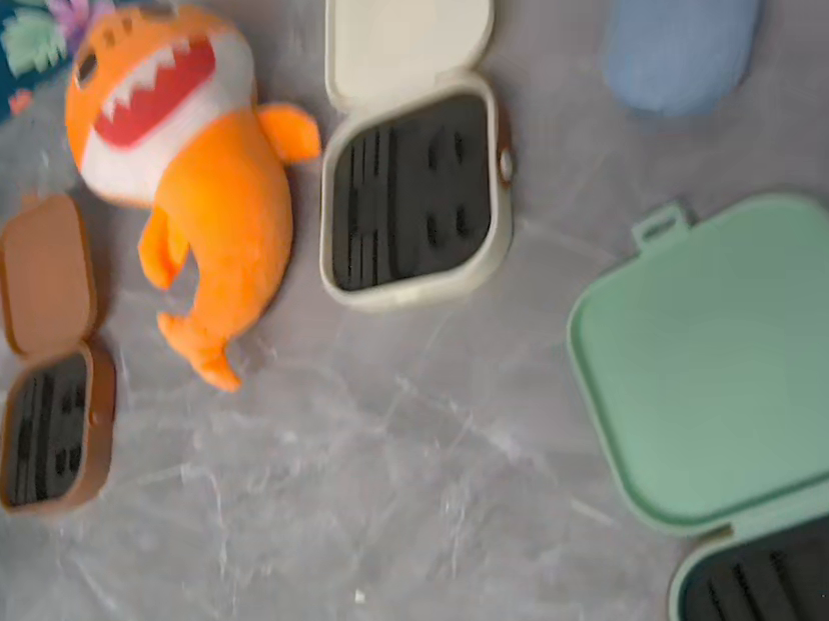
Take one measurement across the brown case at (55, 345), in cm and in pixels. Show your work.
Actual size ≈ 20.9 cm
Edge pixels: (54, 196), (57, 512)
Size in pixels = √((57 − 54)² + (512 − 196)²) = 316 px
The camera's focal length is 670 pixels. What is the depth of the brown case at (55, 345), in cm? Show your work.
Depth = focal length × actual size / size in pixels = 670 × 20.9 / 316 = 44.3 cm
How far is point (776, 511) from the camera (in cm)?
23.8
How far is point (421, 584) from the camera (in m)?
0.309
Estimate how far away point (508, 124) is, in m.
0.326
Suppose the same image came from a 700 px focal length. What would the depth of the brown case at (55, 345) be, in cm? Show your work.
Depth = focal length × actual size / size in pixels = 700 × 20.9 / 316 = 46.3 cm
